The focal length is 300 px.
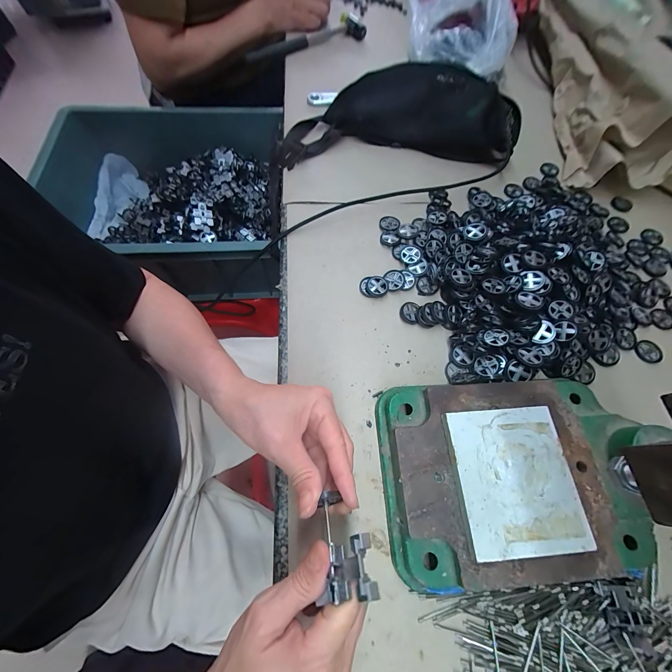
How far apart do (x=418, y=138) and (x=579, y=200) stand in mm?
253

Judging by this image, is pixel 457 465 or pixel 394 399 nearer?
pixel 457 465

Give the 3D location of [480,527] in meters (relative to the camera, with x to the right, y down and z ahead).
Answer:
(0.109, 0.144, 0.224)

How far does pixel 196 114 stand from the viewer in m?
0.612

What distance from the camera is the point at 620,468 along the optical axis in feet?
0.509

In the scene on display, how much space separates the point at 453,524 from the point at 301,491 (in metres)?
0.128

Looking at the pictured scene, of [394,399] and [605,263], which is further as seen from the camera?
[605,263]

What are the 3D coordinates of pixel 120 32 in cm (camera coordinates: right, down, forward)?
(-129.9, -182.3, 178.5)

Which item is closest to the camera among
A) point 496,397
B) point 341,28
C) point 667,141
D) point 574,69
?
point 496,397

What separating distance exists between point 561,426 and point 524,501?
0.083 meters

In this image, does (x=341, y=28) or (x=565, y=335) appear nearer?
(x=565, y=335)

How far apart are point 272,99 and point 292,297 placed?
1.569 feet

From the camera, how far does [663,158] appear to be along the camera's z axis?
412mm

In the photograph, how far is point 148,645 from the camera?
35.5cm

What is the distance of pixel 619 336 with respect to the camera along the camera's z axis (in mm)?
346

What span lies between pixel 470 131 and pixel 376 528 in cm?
52.9

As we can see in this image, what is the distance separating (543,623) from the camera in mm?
238

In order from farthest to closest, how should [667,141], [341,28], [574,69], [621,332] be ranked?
[341,28] → [574,69] → [667,141] → [621,332]

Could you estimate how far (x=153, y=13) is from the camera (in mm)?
495

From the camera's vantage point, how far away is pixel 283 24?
568mm

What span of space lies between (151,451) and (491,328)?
0.406m

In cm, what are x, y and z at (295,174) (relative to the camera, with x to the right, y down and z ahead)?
(-6.0, -23.7, 43.7)

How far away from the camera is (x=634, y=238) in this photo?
41.4 centimetres
